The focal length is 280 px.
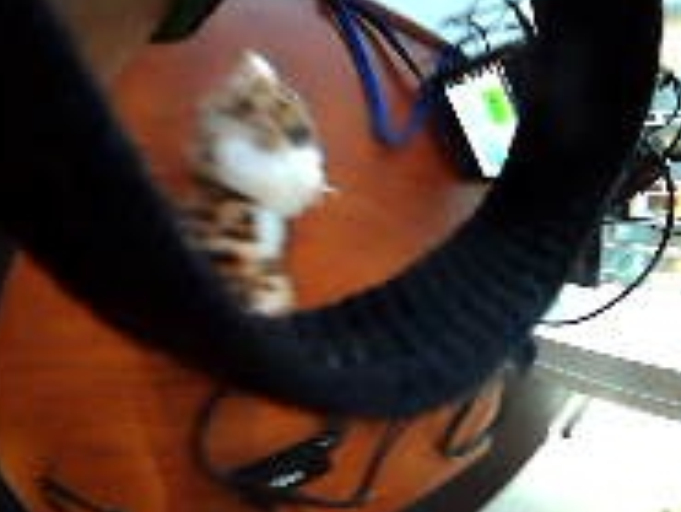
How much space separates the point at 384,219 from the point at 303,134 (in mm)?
107

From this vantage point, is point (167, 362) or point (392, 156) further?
point (392, 156)

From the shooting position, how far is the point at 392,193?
0.824 feet

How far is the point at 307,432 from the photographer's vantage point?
0.245m

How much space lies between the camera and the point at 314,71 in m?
0.200

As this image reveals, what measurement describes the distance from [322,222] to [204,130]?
0.355ft

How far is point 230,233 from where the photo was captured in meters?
0.184

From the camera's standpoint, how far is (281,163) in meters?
0.175

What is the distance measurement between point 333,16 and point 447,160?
0.627ft

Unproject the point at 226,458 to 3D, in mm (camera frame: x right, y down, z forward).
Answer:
(-105, 173, 204)

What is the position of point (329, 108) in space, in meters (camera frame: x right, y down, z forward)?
(-0.013, -0.120, 0.210)

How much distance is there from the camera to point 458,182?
0.971 feet

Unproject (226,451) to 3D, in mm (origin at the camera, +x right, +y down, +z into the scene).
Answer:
(-103, 165, 204)

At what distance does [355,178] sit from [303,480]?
29.1cm

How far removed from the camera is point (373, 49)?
8.82 inches

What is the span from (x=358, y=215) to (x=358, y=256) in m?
0.035

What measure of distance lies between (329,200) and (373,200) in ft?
0.143

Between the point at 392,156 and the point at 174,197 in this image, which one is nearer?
the point at 174,197

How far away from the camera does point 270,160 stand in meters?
0.172

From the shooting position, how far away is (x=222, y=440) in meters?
0.202
